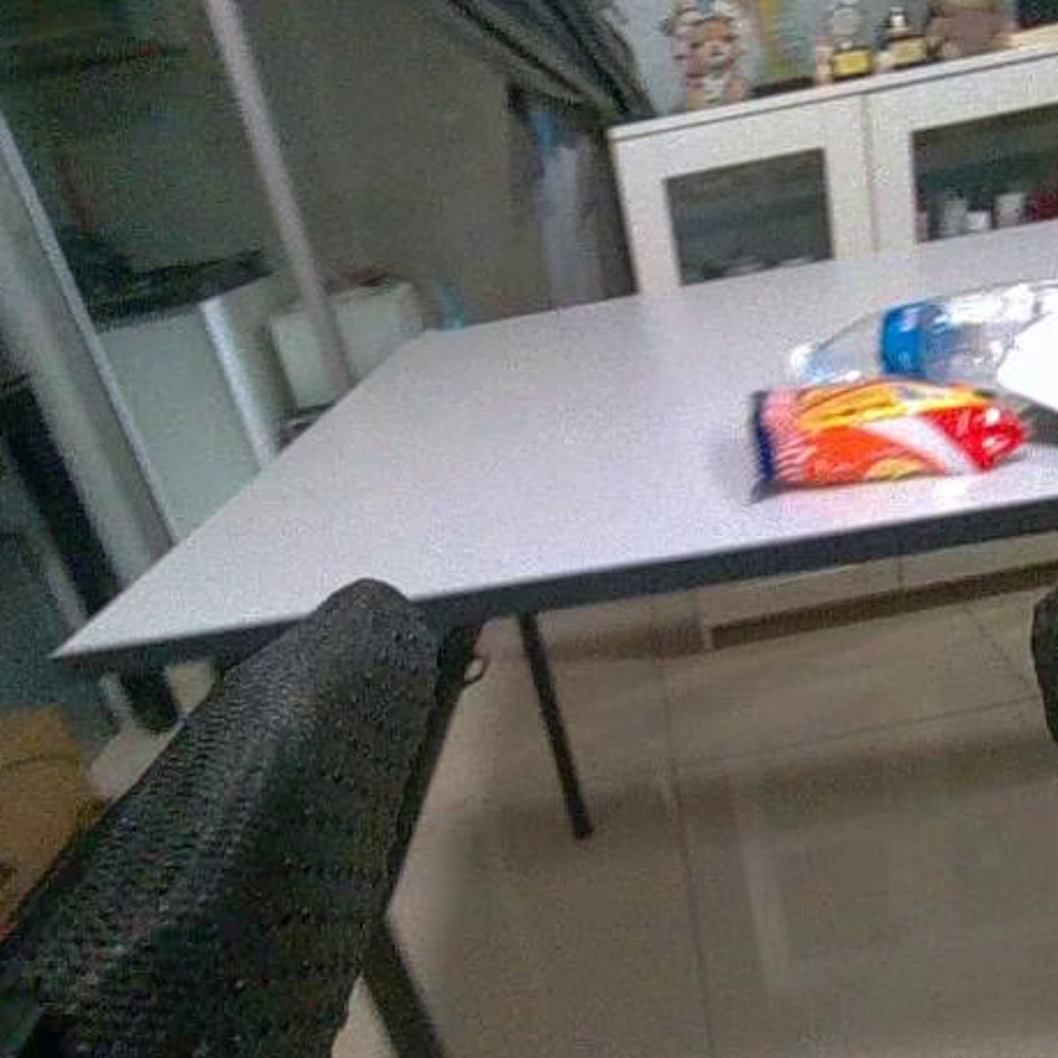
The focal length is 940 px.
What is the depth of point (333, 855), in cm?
7.1
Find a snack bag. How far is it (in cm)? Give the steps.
Pixel: (888, 428)
Edge pixels: (757, 440), (1017, 418)
Apparent span = sqrt((1017 - 757)^2 + (440 - 418)^2) = 261 px
Physical span ≈ 12.1 cm
Depth = focal length * physical span / apparent span = 940 * 12.1 / 261 = 43.6 cm
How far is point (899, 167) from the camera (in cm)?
132.5
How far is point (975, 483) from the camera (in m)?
0.416
